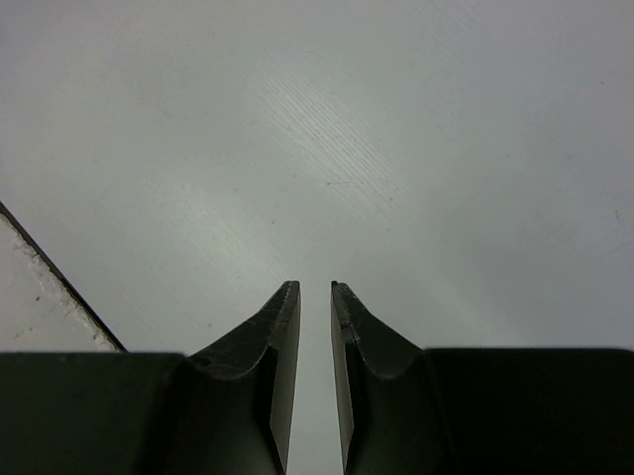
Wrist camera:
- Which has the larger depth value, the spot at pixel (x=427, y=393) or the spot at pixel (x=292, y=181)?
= spot at pixel (x=292, y=181)
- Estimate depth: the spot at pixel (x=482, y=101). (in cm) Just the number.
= 37.0
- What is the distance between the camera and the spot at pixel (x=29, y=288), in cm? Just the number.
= 45.1
